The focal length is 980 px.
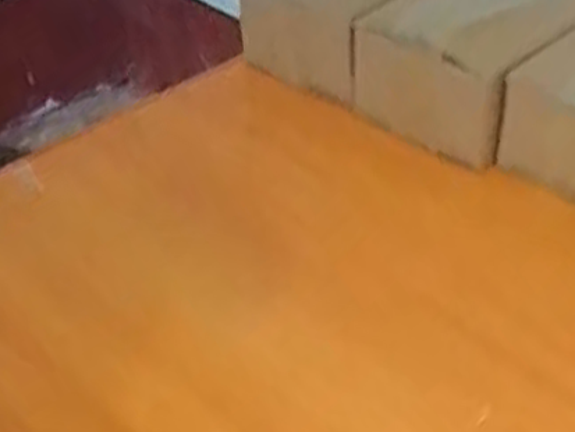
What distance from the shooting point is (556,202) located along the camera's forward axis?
2.036 feet

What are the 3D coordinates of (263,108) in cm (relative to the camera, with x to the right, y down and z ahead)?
(-1.8, -8.2, 75.9)

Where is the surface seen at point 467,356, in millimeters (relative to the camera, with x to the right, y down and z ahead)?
(91, 71, 498)

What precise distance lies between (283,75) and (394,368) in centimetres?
32.1

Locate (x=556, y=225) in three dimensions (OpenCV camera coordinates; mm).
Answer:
(163, 6, 599)

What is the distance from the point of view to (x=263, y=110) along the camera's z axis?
29.75 inches

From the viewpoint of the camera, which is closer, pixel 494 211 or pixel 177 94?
pixel 494 211

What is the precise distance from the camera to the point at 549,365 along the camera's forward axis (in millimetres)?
497

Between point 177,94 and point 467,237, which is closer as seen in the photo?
point 467,237

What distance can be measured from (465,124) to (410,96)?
0.046 m

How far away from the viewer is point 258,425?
47.7 cm

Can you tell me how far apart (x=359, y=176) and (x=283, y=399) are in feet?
0.673

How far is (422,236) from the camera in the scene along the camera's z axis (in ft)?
1.933

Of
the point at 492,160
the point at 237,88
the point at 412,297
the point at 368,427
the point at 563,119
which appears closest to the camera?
the point at 368,427

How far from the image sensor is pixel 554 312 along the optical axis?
532 millimetres

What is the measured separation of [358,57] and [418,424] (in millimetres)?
292

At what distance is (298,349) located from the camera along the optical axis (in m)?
0.509

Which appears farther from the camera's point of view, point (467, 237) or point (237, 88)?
point (237, 88)

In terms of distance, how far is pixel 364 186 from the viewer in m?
0.637

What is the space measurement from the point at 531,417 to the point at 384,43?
0.946 ft

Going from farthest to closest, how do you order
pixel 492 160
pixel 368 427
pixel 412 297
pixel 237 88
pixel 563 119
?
1. pixel 237 88
2. pixel 492 160
3. pixel 563 119
4. pixel 412 297
5. pixel 368 427

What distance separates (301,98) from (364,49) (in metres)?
0.083

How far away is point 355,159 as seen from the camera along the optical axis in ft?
2.180
